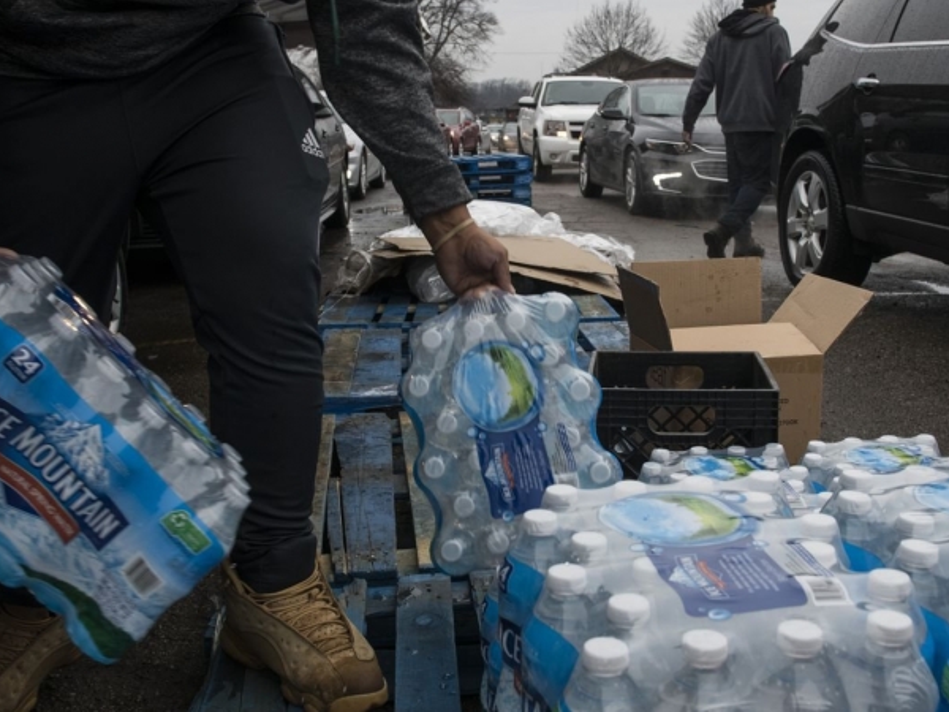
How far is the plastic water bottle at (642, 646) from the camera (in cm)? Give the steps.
Opposite edges: (612, 595), (655, 699)
Physical span ≈ 13.8 cm
Span in the image = sqrt((655 - 612)^2 + (699 - 595)^2) = 113 px
Focal length ≈ 1040 px
Depth = focal length * physical span / span in the image = 1040 * 13.8 / 113 = 127.0 cm
